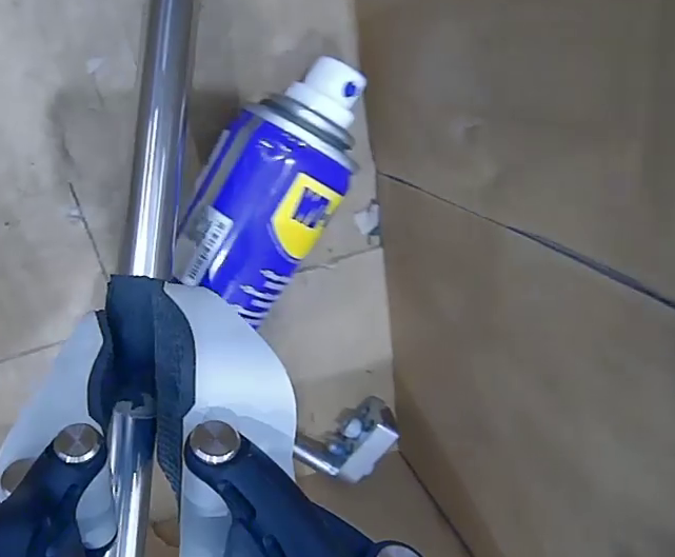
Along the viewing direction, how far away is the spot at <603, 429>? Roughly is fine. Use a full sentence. From the viewpoint of this photo, the spot at <603, 429> is 132 mm away.
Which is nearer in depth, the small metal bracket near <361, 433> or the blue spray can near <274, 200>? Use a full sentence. Weighing the small metal bracket near <361, 433> against the blue spray can near <274, 200> for camera distance, the nearer is the blue spray can.
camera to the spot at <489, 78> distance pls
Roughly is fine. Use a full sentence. Along the camera's viewing axis, the spot at <489, 78> is 135 mm out.
